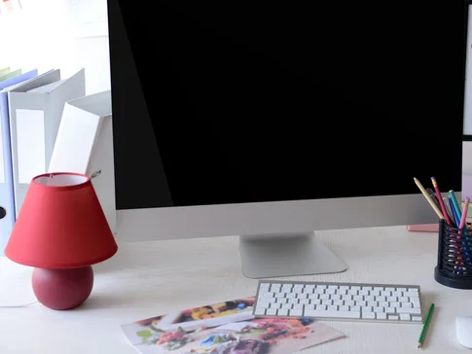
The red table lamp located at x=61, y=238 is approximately 0.2 metres in width.
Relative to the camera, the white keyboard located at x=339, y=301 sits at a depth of 1.9 metres.
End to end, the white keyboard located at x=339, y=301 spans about 0.3 metres.
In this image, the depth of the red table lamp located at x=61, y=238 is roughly 1.9 metres.
